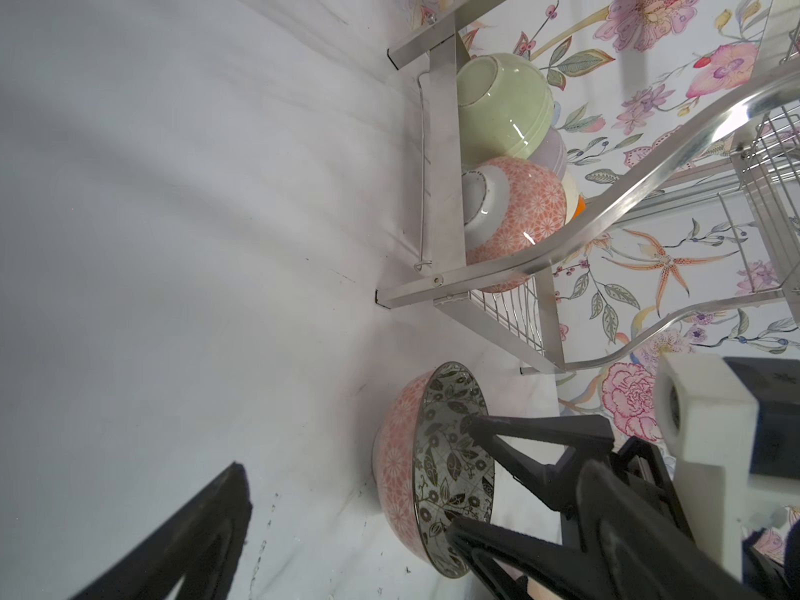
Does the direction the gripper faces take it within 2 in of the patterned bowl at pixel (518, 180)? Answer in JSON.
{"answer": false}
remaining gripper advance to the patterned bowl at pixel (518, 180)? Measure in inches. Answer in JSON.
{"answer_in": 8.1}
